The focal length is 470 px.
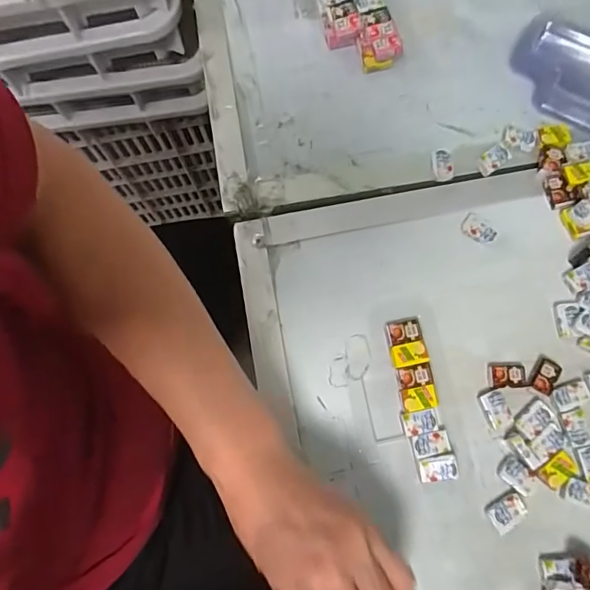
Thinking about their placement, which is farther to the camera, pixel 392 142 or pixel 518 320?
pixel 392 142

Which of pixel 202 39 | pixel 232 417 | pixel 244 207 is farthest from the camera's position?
pixel 202 39

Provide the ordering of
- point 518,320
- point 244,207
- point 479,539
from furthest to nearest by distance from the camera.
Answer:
point 244,207 → point 518,320 → point 479,539

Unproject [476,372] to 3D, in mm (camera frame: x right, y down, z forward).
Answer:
(138, 59, 347)

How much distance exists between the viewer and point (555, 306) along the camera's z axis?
1.160 feet

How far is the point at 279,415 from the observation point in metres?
0.348

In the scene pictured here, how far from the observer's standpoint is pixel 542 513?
31.6cm

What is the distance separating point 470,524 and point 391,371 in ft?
0.391

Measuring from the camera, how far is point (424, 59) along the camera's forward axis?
1.403ft

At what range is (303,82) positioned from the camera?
1.408 ft

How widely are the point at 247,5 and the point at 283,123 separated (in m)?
0.136

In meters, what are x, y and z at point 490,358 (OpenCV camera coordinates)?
(0.150, 0.049, 0.349)

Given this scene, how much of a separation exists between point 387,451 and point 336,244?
0.547 ft

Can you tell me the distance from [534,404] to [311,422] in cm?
16.4

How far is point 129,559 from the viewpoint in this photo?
36.8 centimetres

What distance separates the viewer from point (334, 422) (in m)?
0.346

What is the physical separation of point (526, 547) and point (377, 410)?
0.451 feet

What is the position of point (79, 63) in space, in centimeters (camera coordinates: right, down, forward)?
(-25.4, -27.4, 57.8)

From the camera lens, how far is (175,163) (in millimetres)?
926

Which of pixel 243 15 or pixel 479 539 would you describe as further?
pixel 243 15

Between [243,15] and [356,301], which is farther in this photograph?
[243,15]

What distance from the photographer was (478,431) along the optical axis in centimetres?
33.7

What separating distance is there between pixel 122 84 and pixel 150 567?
1.825 ft
